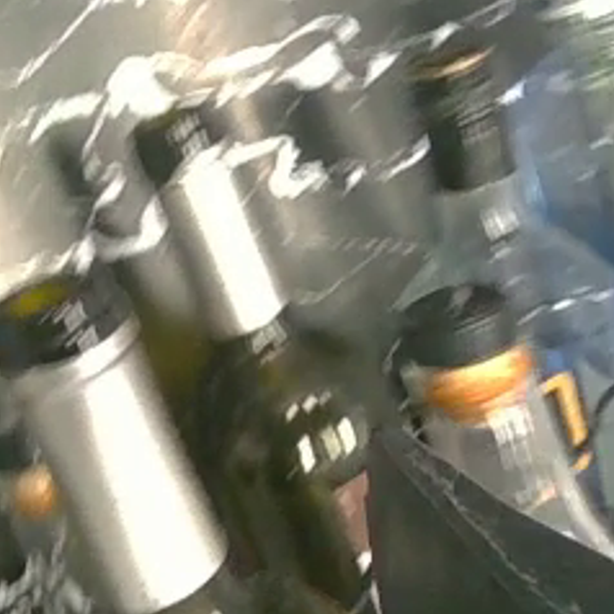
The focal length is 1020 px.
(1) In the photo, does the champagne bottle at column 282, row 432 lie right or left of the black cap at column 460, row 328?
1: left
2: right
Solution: 1
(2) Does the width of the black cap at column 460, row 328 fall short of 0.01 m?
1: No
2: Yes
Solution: 1
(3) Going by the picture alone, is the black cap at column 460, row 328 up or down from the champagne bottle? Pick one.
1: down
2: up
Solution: 2
